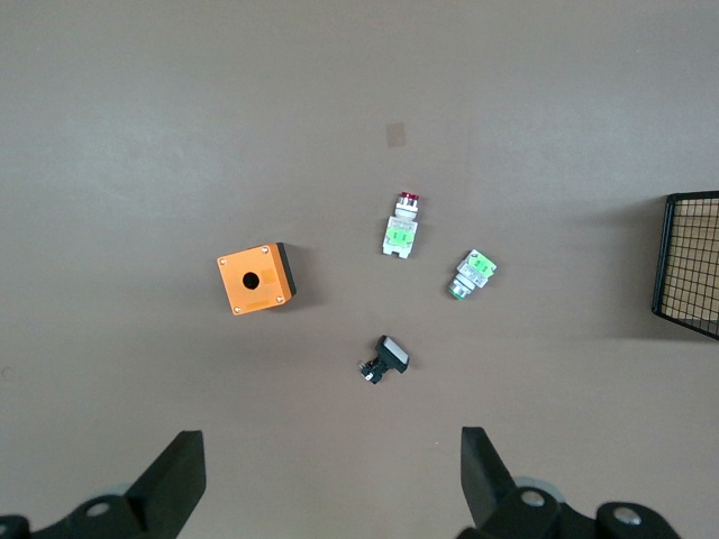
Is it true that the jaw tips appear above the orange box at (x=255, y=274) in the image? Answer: no
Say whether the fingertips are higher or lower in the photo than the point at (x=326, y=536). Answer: higher
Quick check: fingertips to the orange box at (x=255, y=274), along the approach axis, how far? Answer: 39.7 cm
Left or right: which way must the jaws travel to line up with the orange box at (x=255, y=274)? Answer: left
